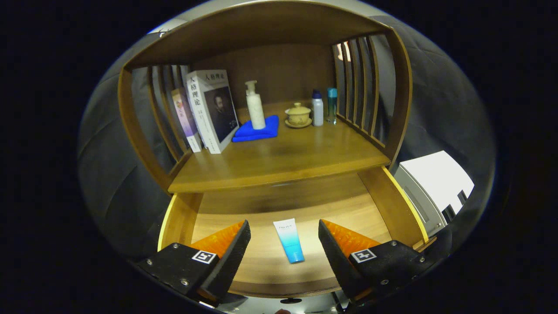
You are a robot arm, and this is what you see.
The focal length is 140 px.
Check which of pixel 241,194 and pixel 290,165 is farther from the camera. Pixel 241,194.
Report the depth value at pixel 349,211. 11.8 inches.
Need to know if pixel 163,187 is further from the camera than pixel 186,140. Write 1 for yes and 0 for no. 0
